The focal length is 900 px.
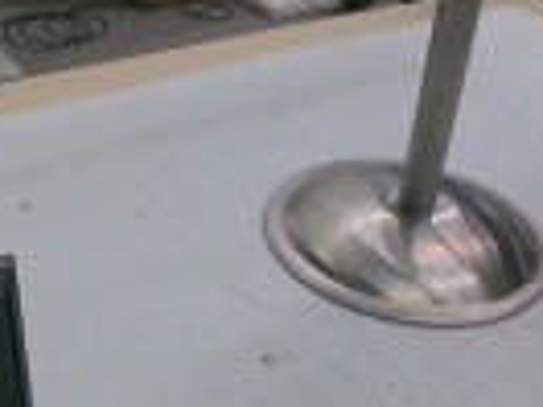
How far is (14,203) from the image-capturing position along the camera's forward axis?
0.453 metres

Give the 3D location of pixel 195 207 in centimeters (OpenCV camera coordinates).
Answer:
(-3.8, 0.3, 46.5)

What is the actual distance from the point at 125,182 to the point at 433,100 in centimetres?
16.8

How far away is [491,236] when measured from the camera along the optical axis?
46.0 centimetres

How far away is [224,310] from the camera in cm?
39.5

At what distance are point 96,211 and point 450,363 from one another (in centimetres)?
19.1

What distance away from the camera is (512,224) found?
1.552ft

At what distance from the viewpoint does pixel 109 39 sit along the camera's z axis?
2223 mm

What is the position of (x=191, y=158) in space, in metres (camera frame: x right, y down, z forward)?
(-0.043, -0.025, 0.509)

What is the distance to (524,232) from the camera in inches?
18.40

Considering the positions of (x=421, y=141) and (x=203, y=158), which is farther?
(x=203, y=158)

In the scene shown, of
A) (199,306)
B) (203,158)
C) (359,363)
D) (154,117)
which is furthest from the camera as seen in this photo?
(154,117)

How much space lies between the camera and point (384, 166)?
20.10 inches

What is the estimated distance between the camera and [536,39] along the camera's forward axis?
746 mm

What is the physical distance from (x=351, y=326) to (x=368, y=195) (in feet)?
0.352

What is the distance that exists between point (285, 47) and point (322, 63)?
34 mm

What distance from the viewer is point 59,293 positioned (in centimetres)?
39.6

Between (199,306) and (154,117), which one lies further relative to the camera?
(154,117)

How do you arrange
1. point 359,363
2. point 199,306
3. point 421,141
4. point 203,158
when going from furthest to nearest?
point 203,158, point 421,141, point 199,306, point 359,363

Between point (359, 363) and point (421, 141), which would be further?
point (421, 141)

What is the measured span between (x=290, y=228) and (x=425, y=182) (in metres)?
0.073

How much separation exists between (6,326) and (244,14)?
2.440 m

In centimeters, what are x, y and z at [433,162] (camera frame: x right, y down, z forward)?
(8.2, -2.0, 44.1)
